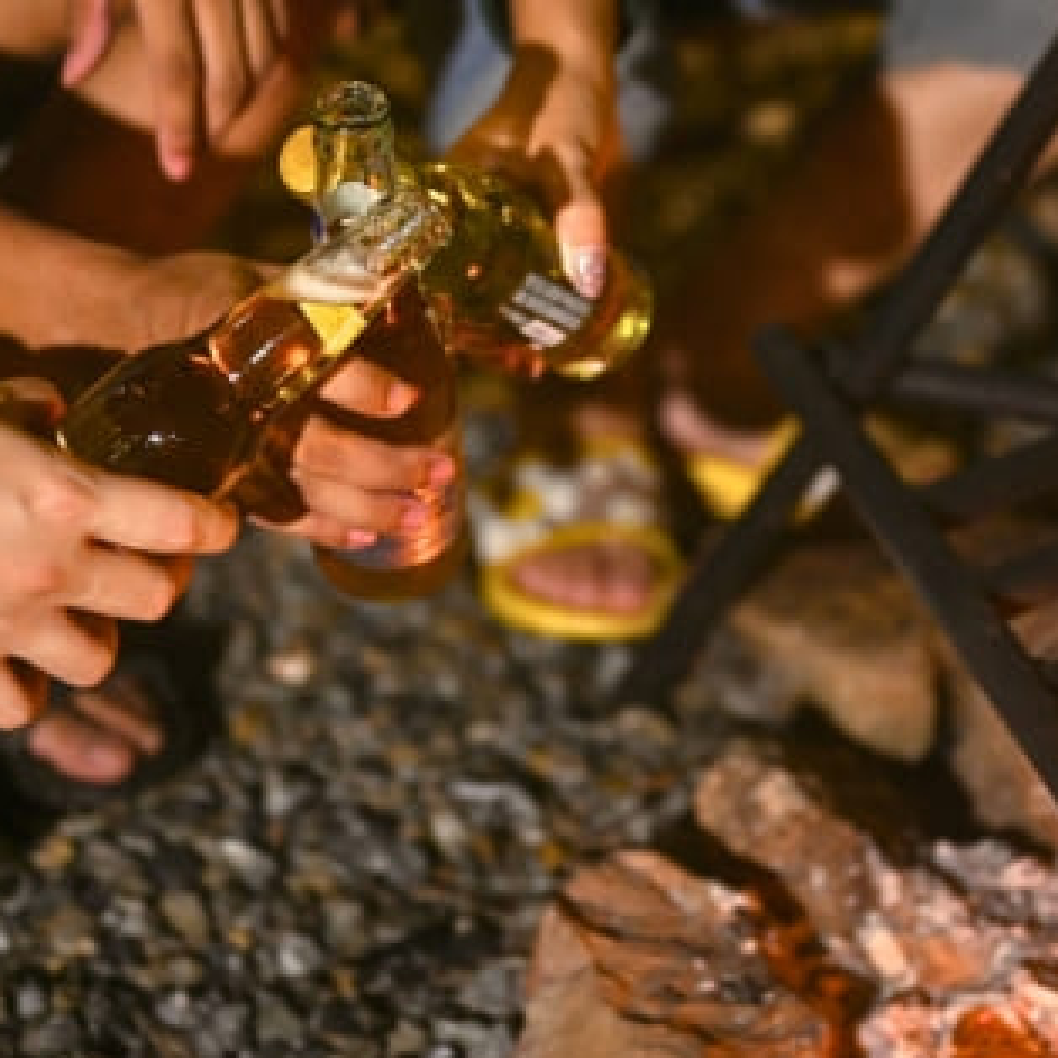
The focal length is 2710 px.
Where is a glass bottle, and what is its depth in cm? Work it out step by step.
Position in the image: (399, 355)
Opposite edges: (352, 85), (426, 591)
Apparent size = √((426 - 352)² + (591 - 85)²) = 511 px
Physical size ≈ 19.5 cm
Depth = focal length · physical size / apparent size = 2710 · 19.5 / 511 = 103.4 cm
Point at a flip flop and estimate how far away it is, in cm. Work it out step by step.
Position in the image: (574, 523)
Opposite edges: (486, 608), (658, 470)
Apparent size = √((658 - 486)² + (608 - 470)²) = 221 px
Physical size ≈ 11.5 cm
Depth = focal length · physical size / apparent size = 2710 · 11.5 / 221 = 141.0 cm
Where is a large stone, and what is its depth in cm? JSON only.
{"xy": [648, 1056], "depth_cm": 106.7}
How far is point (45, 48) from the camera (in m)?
1.24
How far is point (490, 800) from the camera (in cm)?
129.1
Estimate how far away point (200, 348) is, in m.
0.98
